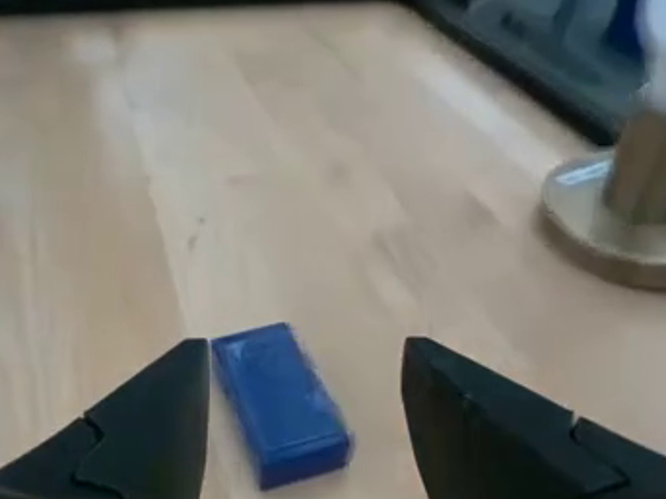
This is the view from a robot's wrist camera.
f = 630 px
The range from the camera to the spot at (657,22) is 286 millimeters.
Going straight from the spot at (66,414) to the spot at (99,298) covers 64 millimeters.
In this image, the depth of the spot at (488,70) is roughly 546 millimeters.
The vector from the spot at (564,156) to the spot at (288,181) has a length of 190 millimeters.
